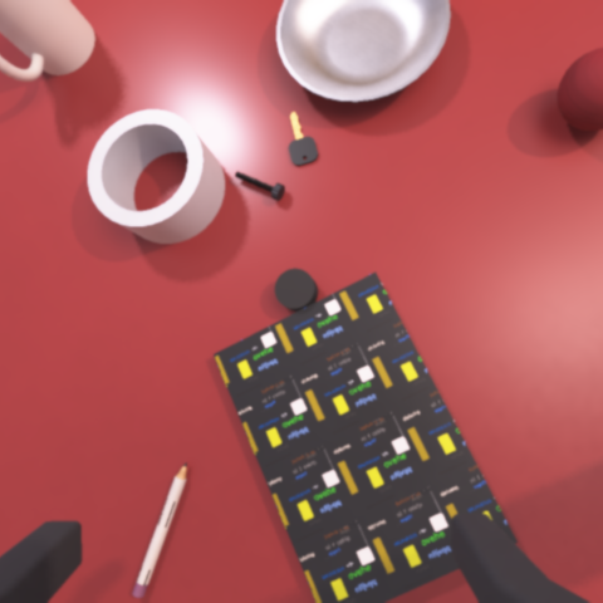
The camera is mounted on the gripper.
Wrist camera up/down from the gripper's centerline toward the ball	Up
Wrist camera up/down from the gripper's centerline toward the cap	Up
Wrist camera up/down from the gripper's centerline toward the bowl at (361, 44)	Up
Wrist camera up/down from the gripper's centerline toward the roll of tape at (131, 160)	Up
